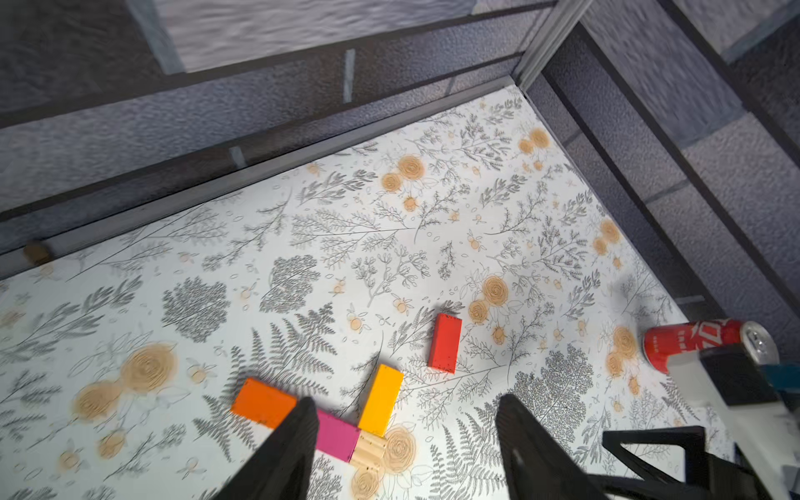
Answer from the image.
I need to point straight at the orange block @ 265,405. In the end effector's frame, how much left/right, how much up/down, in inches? 5.2 in to the left, 6.1 in down
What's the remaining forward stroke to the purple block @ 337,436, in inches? Roughly 4.1 in
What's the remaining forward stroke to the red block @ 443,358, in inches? Roughly 6.9 in
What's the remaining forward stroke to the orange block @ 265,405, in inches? Roughly 4.4 in
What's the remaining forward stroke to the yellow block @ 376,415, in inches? Roughly 4.8 in
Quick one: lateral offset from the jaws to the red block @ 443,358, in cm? 4.5 cm to the right
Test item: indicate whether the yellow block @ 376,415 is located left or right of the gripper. Left
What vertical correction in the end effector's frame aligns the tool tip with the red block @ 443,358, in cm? 16.5 cm down
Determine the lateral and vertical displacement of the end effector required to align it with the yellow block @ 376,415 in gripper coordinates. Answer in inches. 1.1 in to the left, 7.3 in down
